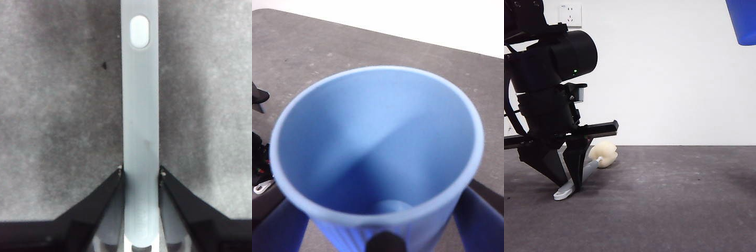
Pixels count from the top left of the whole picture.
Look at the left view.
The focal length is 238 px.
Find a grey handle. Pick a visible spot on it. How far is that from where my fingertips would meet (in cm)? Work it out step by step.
Where the fingertips would meet: at (141, 174), depth ≈ 13.3 cm
Grey handle: at (138, 120), depth ≈ 11.4 cm
Forward = object depth − fingertip depth = 11.4 − 13.3 = -1.9 cm
Right of the fingertips ≈ -0.1 cm
Down from the fingertips ≈ -2.9 cm
Straight-line distance = √(forward² + right² + down²) = √((-1.9)² + (-0.1)² + (-2.9)²) = 3.5 cm
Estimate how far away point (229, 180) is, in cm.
14.2
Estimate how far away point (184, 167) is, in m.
0.14
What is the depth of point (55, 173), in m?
0.13
